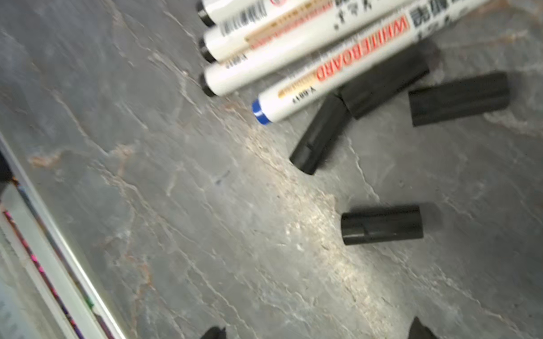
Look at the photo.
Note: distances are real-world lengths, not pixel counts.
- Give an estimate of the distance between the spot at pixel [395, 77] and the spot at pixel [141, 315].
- 8.2 inches
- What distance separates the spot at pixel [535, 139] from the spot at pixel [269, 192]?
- 4.6 inches
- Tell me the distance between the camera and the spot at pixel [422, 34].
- 4.3 inches
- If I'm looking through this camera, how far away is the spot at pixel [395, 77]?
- 4.4 inches
